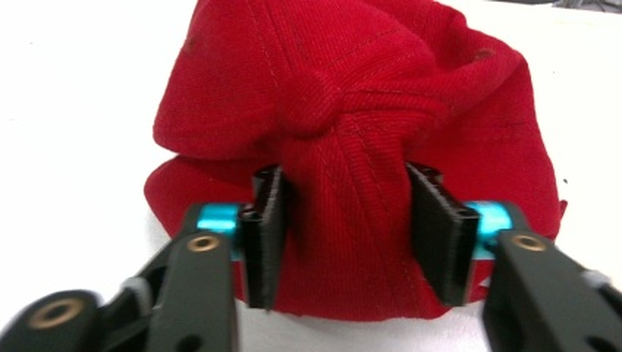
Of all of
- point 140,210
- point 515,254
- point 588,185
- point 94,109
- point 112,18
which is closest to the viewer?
point 515,254

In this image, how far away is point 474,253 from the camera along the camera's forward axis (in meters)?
0.07

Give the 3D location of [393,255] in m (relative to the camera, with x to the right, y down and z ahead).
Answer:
(0.024, 0.024, 0.094)

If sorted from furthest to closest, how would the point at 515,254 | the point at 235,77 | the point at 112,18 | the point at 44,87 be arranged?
the point at 112,18, the point at 44,87, the point at 235,77, the point at 515,254

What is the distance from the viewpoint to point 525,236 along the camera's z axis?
0.07 meters

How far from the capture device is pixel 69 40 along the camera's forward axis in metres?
0.34

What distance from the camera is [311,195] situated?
0.09 m

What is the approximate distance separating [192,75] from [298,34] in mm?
54

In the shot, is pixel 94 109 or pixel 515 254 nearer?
pixel 515 254

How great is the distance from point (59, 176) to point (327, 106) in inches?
8.05

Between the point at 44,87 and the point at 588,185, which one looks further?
the point at 44,87

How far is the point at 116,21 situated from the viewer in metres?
0.36

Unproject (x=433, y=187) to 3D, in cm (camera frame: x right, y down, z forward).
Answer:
(3.3, 0.3, 8.6)

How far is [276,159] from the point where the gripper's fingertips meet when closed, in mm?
25

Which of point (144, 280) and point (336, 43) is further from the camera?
point (336, 43)

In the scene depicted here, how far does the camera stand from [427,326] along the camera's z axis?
148 millimetres

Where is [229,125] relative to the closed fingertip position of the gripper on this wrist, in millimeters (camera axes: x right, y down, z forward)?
(-38, -25, 2)

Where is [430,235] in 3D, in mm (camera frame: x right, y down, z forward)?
(31, 16, 83)

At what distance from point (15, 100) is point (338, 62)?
30.8 centimetres

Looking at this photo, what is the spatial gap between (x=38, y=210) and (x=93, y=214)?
0.04 metres

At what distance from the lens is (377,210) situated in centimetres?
9.0

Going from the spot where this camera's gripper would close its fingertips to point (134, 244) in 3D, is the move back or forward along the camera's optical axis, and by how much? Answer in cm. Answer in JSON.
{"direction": "forward", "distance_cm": 5.7}

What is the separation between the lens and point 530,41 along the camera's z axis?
335 mm

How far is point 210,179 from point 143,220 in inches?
2.67

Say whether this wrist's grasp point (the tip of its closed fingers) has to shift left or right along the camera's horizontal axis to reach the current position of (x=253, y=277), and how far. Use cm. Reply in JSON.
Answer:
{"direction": "left", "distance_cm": 2.3}

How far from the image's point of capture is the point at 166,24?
13.78 inches

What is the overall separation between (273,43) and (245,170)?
0.05m
